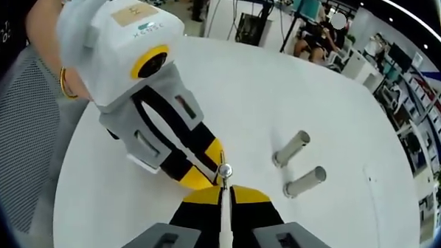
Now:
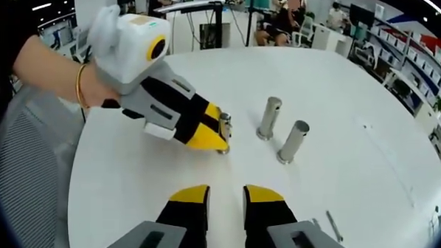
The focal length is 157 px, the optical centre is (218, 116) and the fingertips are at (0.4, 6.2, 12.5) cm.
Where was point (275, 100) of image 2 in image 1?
[305, 136]
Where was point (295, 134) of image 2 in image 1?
[310, 178]
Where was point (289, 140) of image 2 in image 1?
[303, 179]
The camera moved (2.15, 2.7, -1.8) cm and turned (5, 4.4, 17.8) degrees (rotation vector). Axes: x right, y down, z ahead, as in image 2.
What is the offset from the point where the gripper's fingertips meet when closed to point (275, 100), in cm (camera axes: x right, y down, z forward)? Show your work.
Match in image 1: (305, 136)
Lens distortion: noticeable, but triangulation still works here
Without the rotation = (305, 136) rotated by (-5, -4.4, -17.8) degrees = (294, 124)
Parallax in y = 124 - 100 = 24 px
Pixels from centre = 124 - 116 = 8 px
Depth = (focal length · move down - pixels from centre · move ahead) / parallax = (157 · 2.7 - 8 · (-1.8)) / 24 = (423.9 - (-14.4)) / 24 = 438.3 / 24 = 18.3 cm
Right of the camera ≈ 7.0 cm
Down from the camera ≈ -2.0 cm
From the fingertips = (right, down, depth) - fingertips = (7.0, -2.0, 18.3) - (0.4, 6.2, 12.5) = (6.6, -8.2, 5.8) cm
Is that point where the fingertips would close? no
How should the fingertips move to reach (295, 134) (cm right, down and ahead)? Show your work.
Match in image 1: (310, 178)
Lens distortion: too large to triangulate
Estimated depth ≈ 16.0 cm
Right of the camera ≈ 8.6 cm
Down from the camera ≈ 2.0 cm
From the fingertips = (right, down, depth) - fingertips = (8.6, 2.0, 16.0) - (0.4, 6.2, 12.5) = (8.2, -4.2, 3.5) cm
Is that point where the fingertips would close? no
